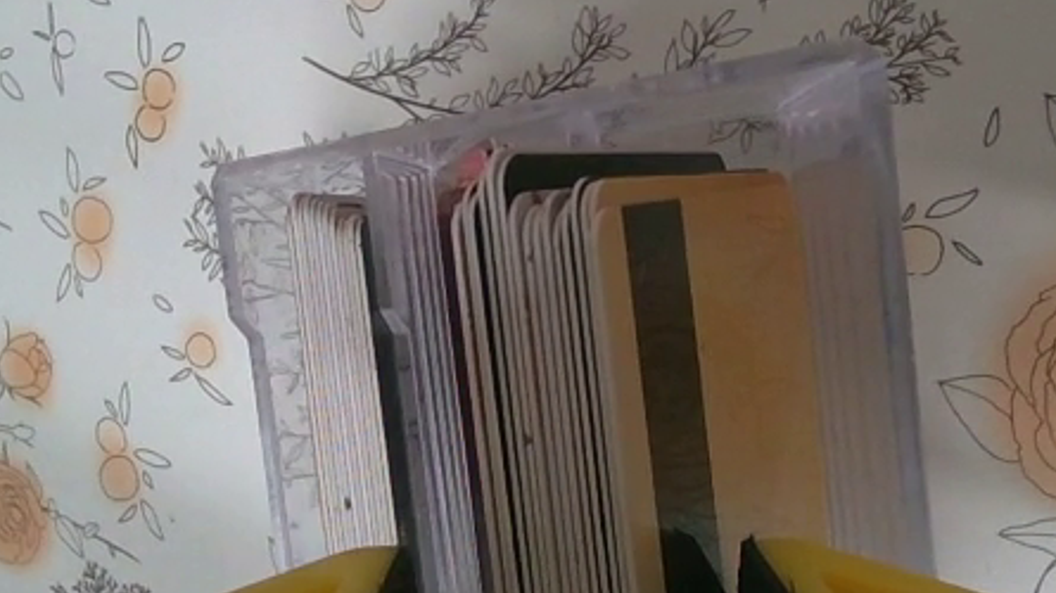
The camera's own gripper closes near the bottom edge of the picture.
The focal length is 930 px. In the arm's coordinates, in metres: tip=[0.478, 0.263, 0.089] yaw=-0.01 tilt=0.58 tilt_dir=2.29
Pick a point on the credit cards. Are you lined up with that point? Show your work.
Credit cards: at (582, 373)
Spot straight below the gripper: (578, 584)
Gap right in the picture ≈ 0.002 m
Gap up in the picture ≈ 0.022 m
Picture right, in the arm's axes = (cos(yaw), sin(yaw)) = (cos(-0.01), sin(-0.01)) = (1.000, -0.010)
Picture up, in the arm's axes = (-sin(yaw), cos(yaw)) = (0.010, 1.000)
Move = gap right · picture right + gap up · picture up = 0.002 · (1.000, -0.010) + 0.022 · (0.010, 1.000) = (0.002, 0.022) m
New position = tip + move = (0.478, 0.263) + (0.002, 0.022) = (0.480, 0.285) m
Length of the move = √(0.002² + 0.022²) = 0.022 m
Lined up (within 0.02 m)? 0.022 ≥ 0.02, so no
